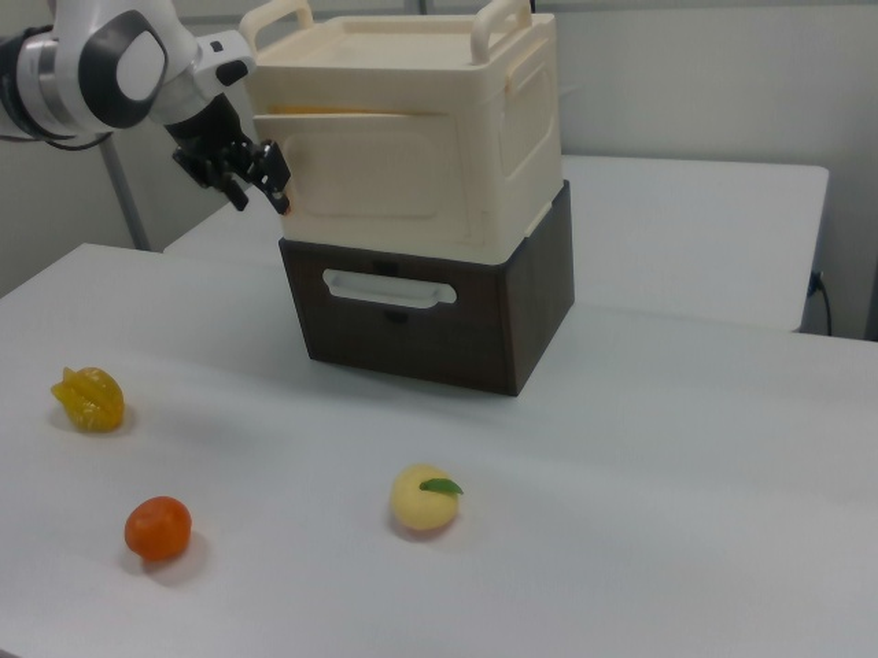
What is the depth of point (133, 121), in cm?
78.5
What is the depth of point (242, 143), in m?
0.943
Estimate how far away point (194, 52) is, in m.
0.861
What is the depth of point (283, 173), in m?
0.985
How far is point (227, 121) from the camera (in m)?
0.918
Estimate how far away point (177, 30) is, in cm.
83.8
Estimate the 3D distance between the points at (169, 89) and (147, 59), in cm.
7.4
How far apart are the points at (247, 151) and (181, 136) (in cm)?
7.4
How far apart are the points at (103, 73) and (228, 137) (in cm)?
19.6
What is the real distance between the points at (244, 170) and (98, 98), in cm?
23.7
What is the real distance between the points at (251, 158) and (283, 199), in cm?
6.5
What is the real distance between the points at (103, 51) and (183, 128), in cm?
16.1
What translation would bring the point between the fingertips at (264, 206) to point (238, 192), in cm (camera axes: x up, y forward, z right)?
1.7, -0.3, -3.2
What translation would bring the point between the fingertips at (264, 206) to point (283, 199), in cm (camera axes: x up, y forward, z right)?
0.3, -3.3, 3.0
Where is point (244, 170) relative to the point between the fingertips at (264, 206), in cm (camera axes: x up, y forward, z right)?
3.0, -7.9, -0.6
